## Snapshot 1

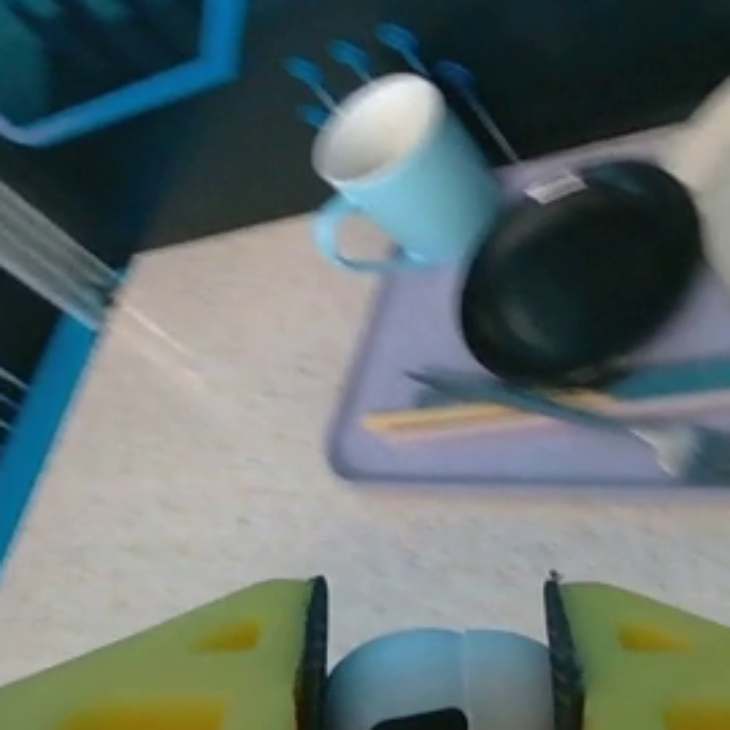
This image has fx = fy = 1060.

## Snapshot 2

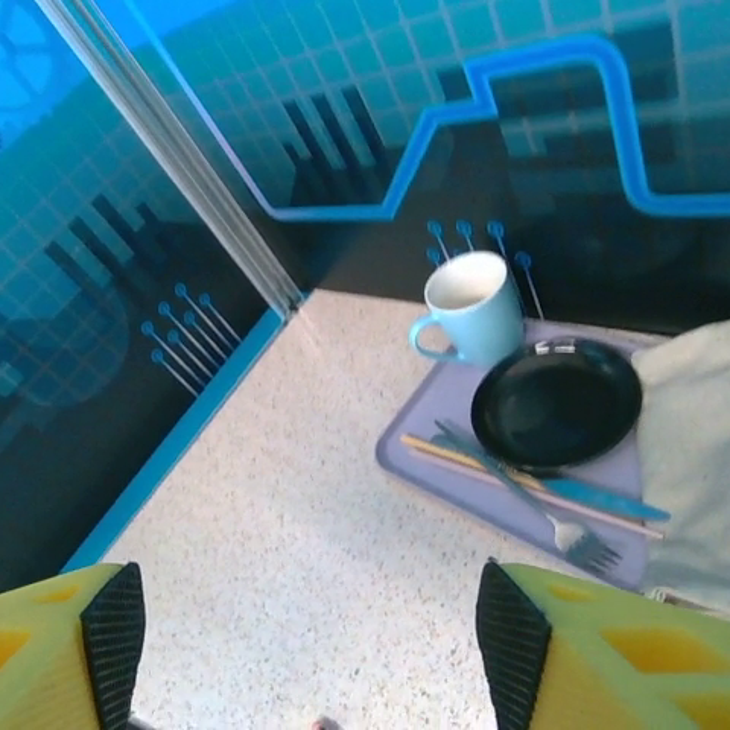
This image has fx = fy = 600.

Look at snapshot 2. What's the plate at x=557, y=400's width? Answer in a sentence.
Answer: I'd say 14.7 cm.
